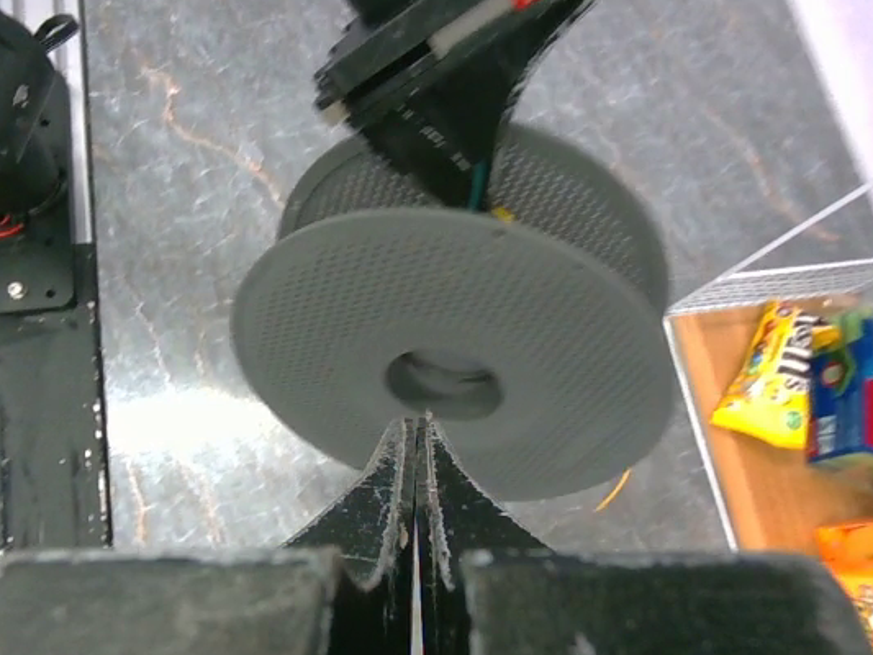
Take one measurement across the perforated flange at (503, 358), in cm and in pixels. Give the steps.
True size ≈ 18.1 cm
Endpoints: (235, 298), (671, 397)
Size in pixels = √((671 - 235)² + (397 - 298)²) = 447 px
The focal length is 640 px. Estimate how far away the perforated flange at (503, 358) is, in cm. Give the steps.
Depth = focal length · true size / size in pixels = 640 · 18.1 / 447 = 25.9 cm
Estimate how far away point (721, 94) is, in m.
0.63
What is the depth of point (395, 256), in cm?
22.8
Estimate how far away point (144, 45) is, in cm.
52.6
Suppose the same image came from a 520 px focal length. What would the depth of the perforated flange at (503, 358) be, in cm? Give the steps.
Depth = focal length · true size / size in pixels = 520 · 18.1 / 447 = 21.1 cm
